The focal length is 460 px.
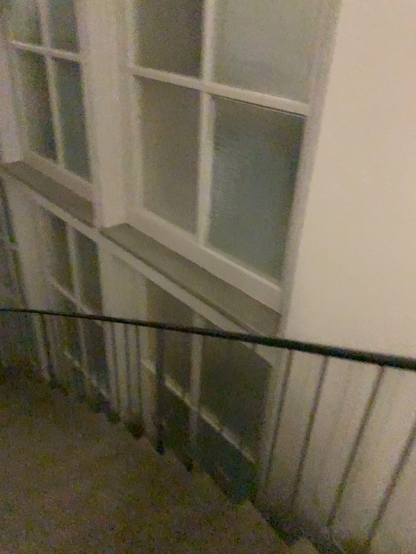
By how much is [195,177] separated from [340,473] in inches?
63.2

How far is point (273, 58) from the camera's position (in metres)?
1.85

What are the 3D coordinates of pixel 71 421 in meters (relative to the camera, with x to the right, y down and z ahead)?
(-1.04, 1.16, 3.53)

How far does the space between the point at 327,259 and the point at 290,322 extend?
1.39ft

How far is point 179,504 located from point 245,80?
1956 mm

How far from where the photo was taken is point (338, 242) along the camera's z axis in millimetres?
1615

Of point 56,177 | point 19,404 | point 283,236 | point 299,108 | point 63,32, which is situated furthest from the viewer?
point 19,404

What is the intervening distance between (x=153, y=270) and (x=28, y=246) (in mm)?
2379

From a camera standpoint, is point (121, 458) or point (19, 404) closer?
point (121, 458)

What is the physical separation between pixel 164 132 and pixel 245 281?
941 millimetres

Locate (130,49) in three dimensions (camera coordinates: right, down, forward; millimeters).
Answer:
(-420, -1206, 2504)

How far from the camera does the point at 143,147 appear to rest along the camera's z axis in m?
2.74

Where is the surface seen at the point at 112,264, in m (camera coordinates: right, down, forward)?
(-0.71, -0.05, 3.46)

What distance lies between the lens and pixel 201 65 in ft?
7.01

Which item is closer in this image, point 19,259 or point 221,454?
point 221,454

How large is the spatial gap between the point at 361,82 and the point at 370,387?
42.3 inches

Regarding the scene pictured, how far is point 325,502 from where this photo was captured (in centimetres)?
202

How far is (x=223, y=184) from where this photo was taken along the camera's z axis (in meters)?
2.33

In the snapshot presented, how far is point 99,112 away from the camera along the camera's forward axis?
2715mm

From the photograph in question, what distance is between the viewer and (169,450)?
2660mm

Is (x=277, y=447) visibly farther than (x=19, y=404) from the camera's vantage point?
No

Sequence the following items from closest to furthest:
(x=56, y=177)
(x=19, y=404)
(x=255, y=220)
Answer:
(x=255, y=220) → (x=56, y=177) → (x=19, y=404)

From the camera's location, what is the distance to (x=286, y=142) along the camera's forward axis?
1.93 meters
